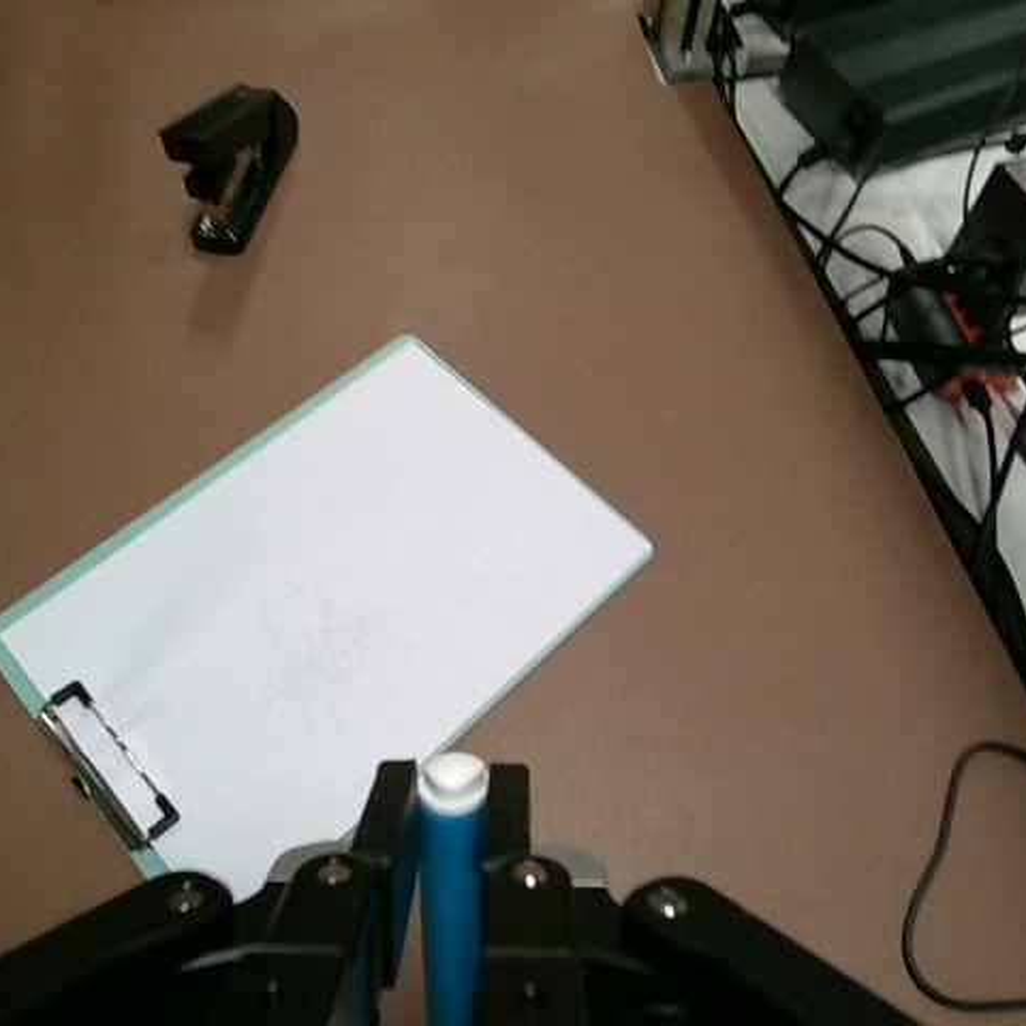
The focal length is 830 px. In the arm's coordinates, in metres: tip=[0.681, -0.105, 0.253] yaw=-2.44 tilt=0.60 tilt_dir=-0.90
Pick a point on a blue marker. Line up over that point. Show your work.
Blue marker: pixel (452, 896)
Where the gripper would land: (457, 817)
Error right in the picture ≈ 0.000 m
Error up in the picture ≈ -0.014 m
Picture right, in the arm's axes = (cos(yaw), sin(yaw)) = (cos(-2.44), sin(-2.44)) = (-0.764, -0.645)
Picture up, in the arm's axes = (-sin(yaw), cos(yaw)) = (0.645, -0.764)
Move = error right × picture right + error up × picture up = 0.000 × (-0.764, -0.645) + (-0.014) × (0.645, -0.764) = (-0.009, 0.011) m
Goal = tip + move = (0.681, -0.105) + (-0.009, 0.011) = (0.672, -0.094) m
Distance to move = √((-0.009)² + 0.011²) = 0.014 m
Already lined up (within 0.02 m)? 0.014 < 0.02, so yes
